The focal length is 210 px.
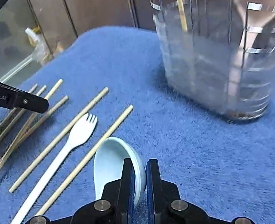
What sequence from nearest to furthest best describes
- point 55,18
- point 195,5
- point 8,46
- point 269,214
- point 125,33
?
point 269,214 → point 195,5 → point 125,33 → point 55,18 → point 8,46

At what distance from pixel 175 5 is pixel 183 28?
0.132ft

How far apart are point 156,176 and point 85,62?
0.302 meters

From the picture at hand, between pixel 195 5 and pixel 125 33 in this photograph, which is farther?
pixel 125 33

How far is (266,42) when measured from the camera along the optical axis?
135 millimetres

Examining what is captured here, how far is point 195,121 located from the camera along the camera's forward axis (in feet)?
0.739

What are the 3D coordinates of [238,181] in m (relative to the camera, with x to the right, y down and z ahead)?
(0.093, 0.065, 0.169)

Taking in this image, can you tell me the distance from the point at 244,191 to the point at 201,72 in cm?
12.4

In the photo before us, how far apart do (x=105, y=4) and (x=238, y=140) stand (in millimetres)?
400

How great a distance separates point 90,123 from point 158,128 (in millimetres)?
82

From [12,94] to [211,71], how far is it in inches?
7.24

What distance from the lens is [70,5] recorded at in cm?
50.2

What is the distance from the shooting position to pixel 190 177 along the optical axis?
18.3 centimetres

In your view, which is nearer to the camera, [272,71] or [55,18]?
[272,71]

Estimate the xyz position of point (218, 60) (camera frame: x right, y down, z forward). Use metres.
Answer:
(0.074, -0.047, 0.174)

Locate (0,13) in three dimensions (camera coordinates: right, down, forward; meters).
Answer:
(-0.643, -0.458, 0.731)

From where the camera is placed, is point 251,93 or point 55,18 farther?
point 55,18

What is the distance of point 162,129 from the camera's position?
0.227 metres

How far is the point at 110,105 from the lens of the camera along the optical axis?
27.0 cm

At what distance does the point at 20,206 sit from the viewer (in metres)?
0.187

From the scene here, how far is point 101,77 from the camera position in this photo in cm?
31.6

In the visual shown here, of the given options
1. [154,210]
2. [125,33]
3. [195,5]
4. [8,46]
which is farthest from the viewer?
[8,46]

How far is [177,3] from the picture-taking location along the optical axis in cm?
20.2
